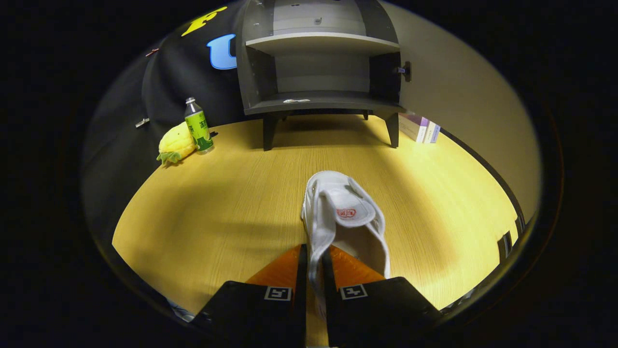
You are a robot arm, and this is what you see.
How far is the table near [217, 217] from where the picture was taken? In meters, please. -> 0.215 m
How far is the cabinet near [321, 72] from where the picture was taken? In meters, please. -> 0.438 m
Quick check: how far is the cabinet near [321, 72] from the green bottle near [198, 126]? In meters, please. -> 0.455 m
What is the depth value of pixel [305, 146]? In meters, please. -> 0.384 m
